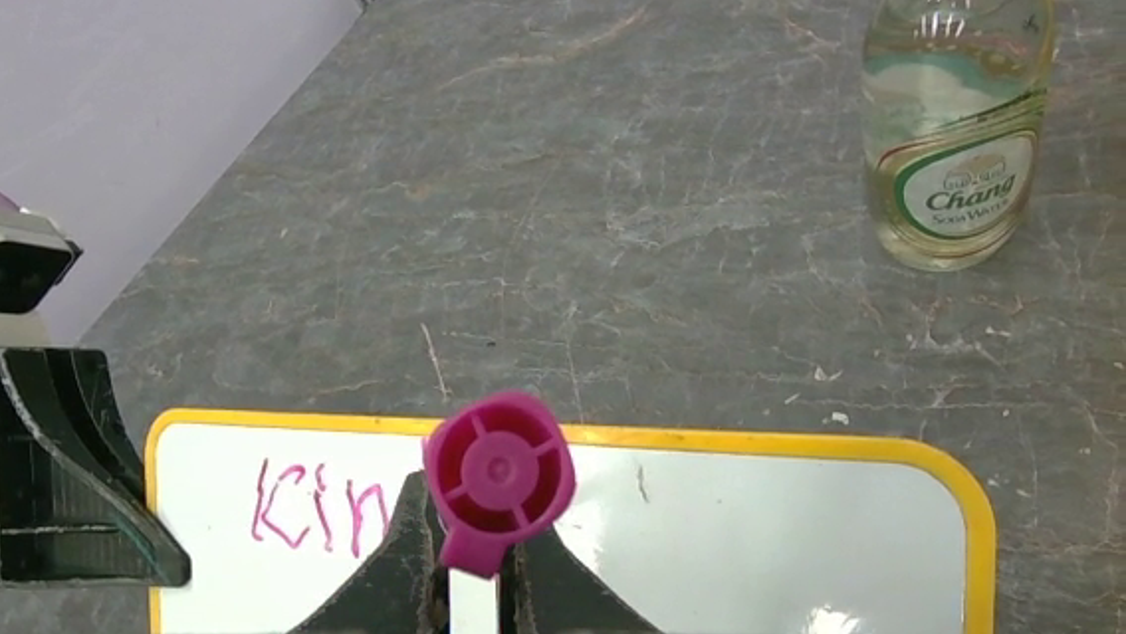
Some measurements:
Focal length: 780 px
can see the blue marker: 0.
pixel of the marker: (x=496, y=482)
